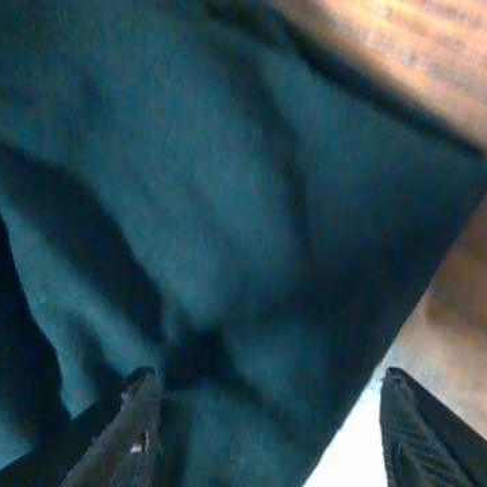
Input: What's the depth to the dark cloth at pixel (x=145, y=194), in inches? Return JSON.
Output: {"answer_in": 5.5}
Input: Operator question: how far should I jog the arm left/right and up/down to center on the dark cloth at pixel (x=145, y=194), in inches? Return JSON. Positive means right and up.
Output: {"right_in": -1.6, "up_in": 1.1}
